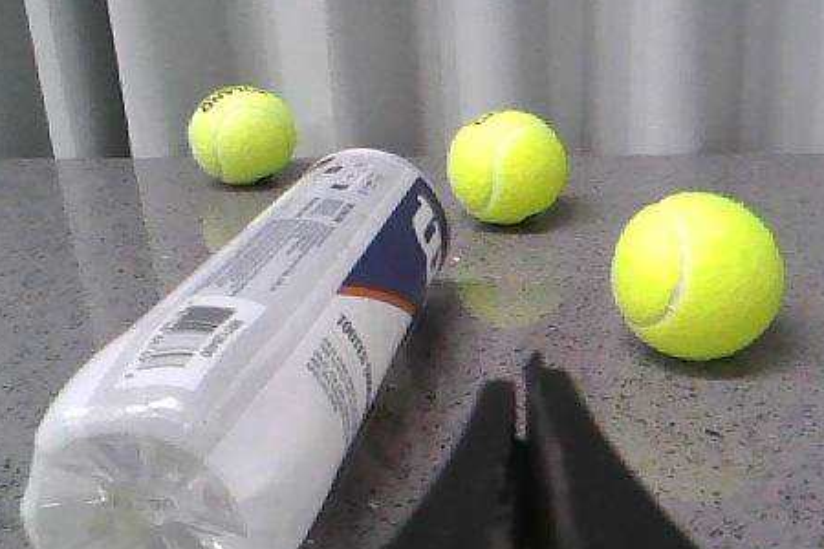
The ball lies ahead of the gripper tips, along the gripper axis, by 20.4 centimeters.
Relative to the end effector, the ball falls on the right.
